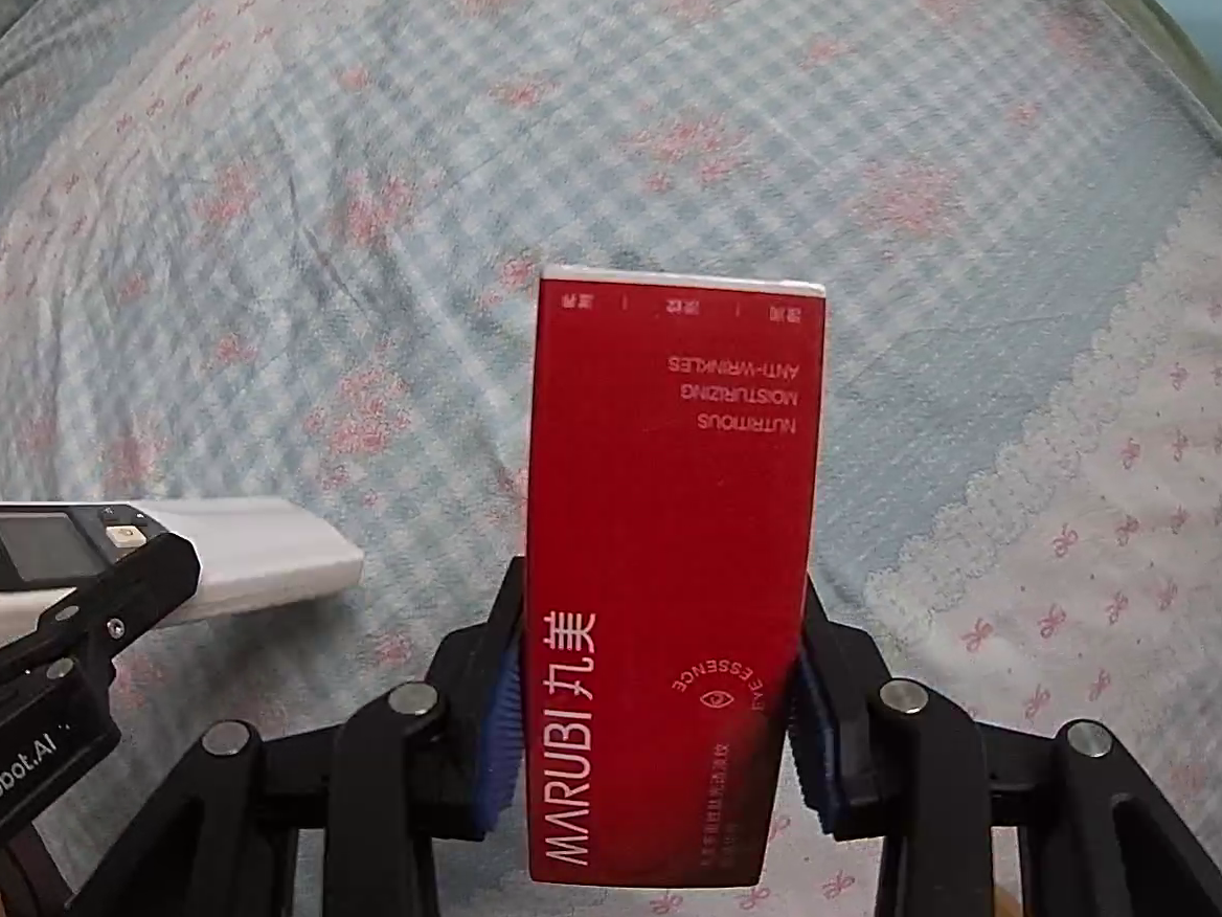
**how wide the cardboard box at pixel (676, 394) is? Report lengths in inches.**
1.5 in

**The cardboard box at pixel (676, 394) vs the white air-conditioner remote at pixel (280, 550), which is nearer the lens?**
the cardboard box

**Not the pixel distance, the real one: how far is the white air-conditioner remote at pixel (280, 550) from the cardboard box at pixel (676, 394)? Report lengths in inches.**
7.6 in

